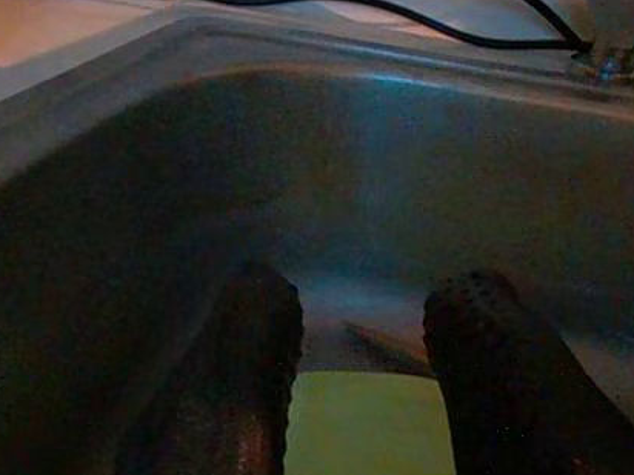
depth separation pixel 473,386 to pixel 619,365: 28.7 cm
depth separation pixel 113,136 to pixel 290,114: 8.7 cm
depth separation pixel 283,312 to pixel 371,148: 26.9 cm
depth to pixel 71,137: 23.4 cm
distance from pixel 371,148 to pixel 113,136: 15.3 cm
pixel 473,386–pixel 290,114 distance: 28.2 cm
